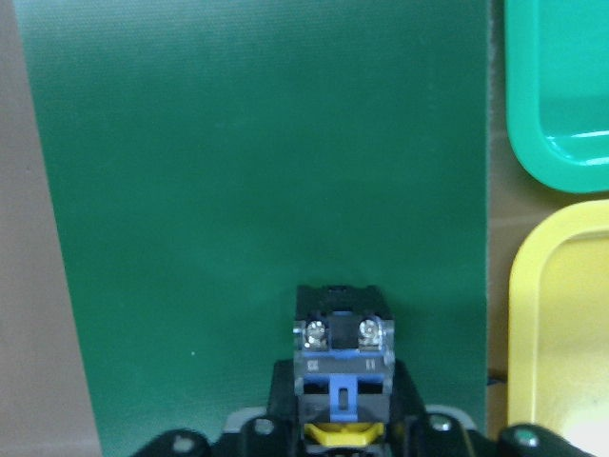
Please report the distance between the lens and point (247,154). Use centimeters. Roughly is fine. 15
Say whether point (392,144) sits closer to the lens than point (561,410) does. Yes.
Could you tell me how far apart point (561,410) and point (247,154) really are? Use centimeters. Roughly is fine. 24
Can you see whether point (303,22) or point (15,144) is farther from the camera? point (15,144)
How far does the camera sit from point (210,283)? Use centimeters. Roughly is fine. 15
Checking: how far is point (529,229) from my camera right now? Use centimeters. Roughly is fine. 23
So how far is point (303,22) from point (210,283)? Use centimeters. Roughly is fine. 9
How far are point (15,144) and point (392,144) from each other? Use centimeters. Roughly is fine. 18
